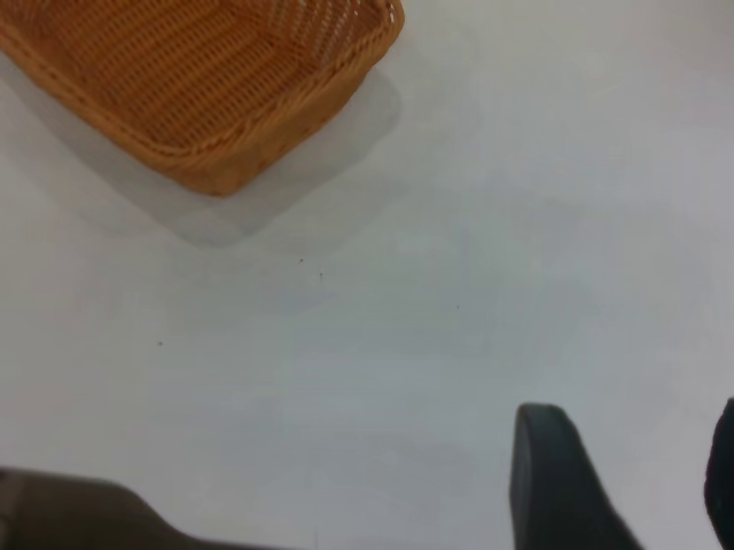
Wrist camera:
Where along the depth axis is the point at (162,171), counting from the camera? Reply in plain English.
Relative to the camera, the point at (162,171) sits at a depth of 39.1 centimeters.
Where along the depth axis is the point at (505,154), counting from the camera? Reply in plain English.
Relative to the camera, the point at (505,154) sits at a depth of 50.9 centimeters.
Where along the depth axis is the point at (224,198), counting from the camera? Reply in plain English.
Relative to the camera, the point at (224,198) sits at a depth of 48.3 centimeters.
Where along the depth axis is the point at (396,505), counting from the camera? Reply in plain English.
Relative to the camera, the point at (396,505) sits at a depth of 40.0 centimeters.
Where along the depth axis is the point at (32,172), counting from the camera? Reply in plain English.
Relative to the camera, the point at (32,172) sits at a depth of 48.4 centimeters.
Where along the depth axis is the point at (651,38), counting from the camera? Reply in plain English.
Relative to the camera, the point at (651,38) sits at a depth of 56.3 centimeters.
